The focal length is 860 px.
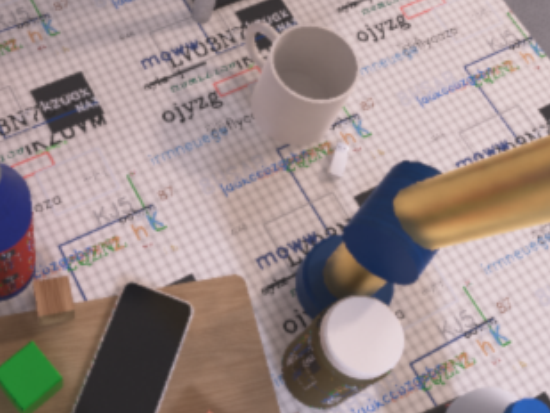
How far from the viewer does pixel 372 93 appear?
0.909 m

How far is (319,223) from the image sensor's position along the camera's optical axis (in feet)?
2.745

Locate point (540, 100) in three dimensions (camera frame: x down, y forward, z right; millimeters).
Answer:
(-113, 952, 276)

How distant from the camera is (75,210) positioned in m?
0.784

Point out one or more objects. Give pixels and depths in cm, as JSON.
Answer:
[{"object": "mug", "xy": [307, 73], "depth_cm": 89.2}]

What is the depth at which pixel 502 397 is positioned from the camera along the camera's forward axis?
65.3 centimetres

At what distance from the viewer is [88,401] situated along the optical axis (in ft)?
2.339

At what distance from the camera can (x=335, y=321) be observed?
0.658 m

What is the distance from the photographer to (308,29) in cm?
82.4

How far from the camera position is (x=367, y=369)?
0.649 meters
